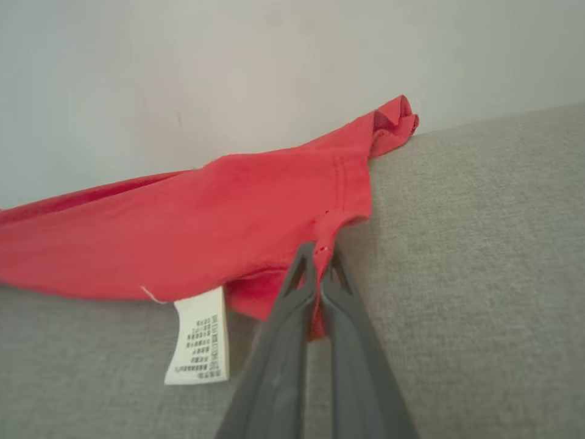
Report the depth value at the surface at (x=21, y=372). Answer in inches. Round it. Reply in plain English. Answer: About 5 inches from the camera.
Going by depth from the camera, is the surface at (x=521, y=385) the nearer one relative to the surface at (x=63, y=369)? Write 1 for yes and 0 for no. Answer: 1
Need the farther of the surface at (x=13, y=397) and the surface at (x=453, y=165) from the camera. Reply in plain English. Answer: The surface at (x=453, y=165) is more distant.
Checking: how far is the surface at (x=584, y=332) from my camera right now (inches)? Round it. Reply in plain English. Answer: It's about 4 inches away.
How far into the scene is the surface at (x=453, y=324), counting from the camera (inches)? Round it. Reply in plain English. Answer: Estimated at 4 inches.
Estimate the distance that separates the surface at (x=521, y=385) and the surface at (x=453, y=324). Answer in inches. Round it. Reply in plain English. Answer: Approximately 1 inch.
